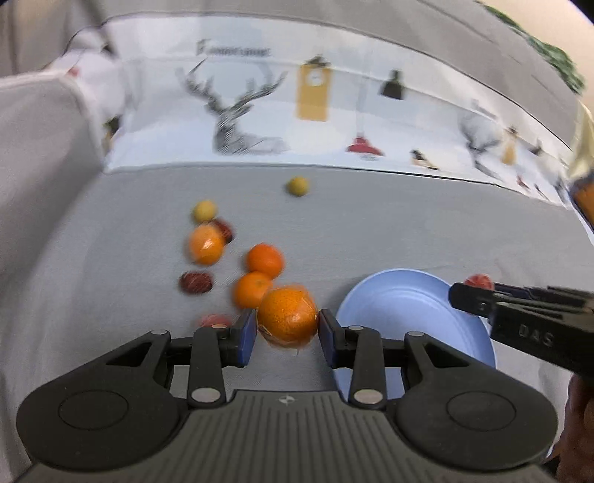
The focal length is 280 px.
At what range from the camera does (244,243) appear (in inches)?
12.19

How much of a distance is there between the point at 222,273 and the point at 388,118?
0.47m

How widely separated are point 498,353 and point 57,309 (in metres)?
0.52

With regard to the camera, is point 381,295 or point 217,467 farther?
point 381,295

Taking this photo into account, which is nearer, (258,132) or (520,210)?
(258,132)

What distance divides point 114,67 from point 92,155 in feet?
0.54

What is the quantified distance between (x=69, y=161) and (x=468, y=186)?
0.71 metres

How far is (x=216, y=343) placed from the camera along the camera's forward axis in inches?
3.47

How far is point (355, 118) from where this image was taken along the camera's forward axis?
49.8cm

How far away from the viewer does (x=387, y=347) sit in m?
0.09

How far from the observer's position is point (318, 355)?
239 mm

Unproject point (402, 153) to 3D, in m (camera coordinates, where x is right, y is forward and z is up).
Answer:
(0.236, 0.519, 0.196)

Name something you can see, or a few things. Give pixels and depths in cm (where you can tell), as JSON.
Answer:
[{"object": "wrapped tomato", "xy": [215, 320]}, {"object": "blue plate", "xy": [401, 308], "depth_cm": 28.1}]

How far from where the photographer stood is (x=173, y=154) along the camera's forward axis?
0.39m

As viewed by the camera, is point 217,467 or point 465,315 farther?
point 465,315

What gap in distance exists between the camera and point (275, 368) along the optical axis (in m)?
0.23

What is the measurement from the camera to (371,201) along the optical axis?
15.83 inches

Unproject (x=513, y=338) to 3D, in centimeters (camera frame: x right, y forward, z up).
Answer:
(10.6, 9.3, -4.3)
